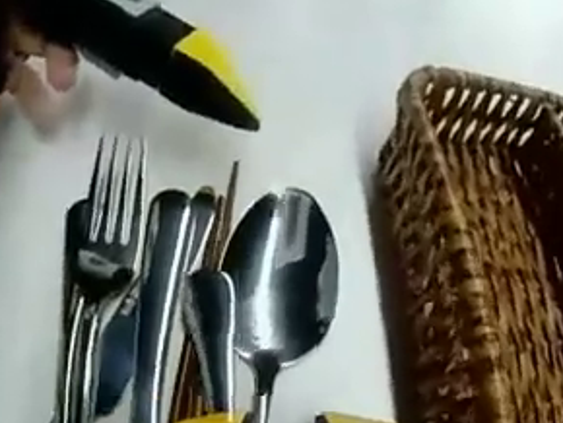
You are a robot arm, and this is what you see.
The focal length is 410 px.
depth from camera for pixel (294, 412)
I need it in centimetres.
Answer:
Around 13.6cm.
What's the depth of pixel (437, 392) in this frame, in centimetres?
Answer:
Around 12.4cm.
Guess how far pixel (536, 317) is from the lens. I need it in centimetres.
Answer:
Around 15.8cm.
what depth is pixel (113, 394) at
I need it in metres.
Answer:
Around 0.130m.
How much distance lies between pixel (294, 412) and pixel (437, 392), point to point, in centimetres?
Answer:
Around 5.2cm.
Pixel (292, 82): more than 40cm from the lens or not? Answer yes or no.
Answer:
No.
